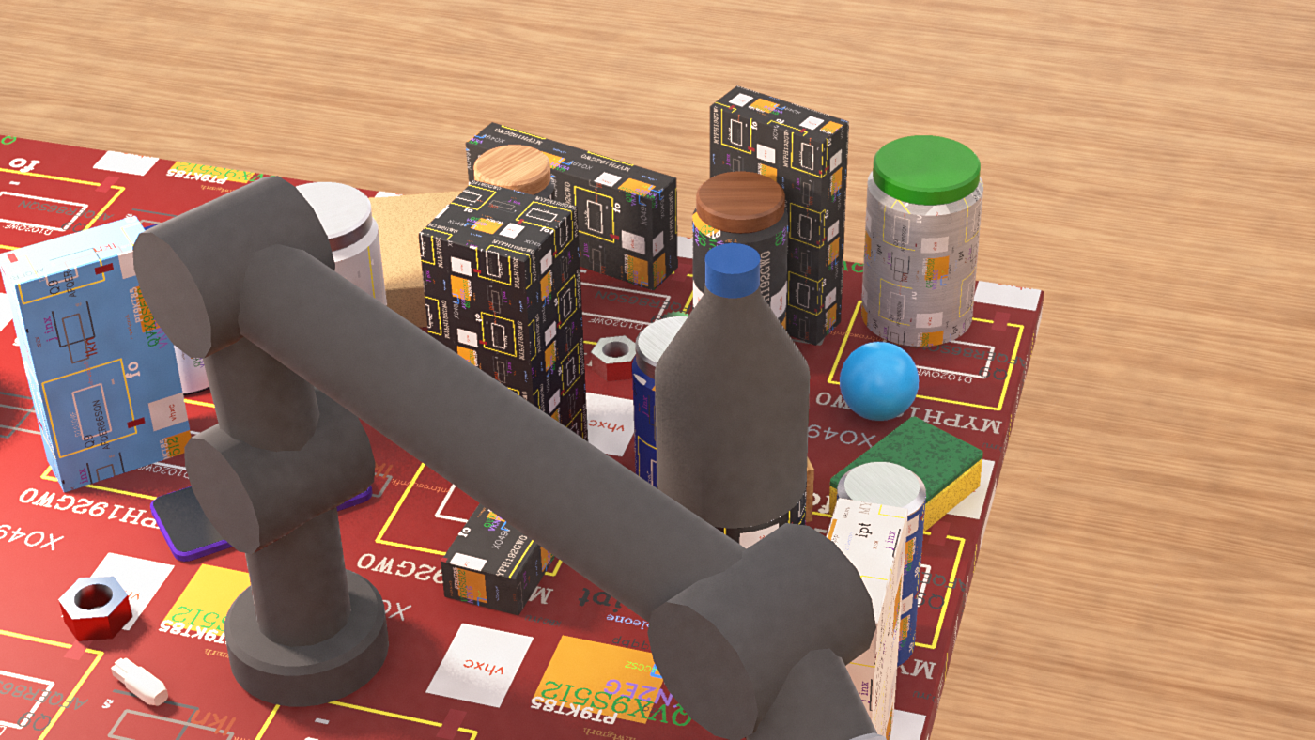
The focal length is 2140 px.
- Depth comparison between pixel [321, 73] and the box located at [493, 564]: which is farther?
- Pixel [321, 73]
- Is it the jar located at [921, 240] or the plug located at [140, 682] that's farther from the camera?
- The jar
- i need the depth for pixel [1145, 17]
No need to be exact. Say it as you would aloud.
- Three hundred ninety-two centimetres
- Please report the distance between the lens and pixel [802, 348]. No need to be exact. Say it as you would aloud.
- One hundred sixty-two centimetres
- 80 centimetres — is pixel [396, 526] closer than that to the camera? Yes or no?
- No
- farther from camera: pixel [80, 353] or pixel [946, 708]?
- Pixel [946, 708]
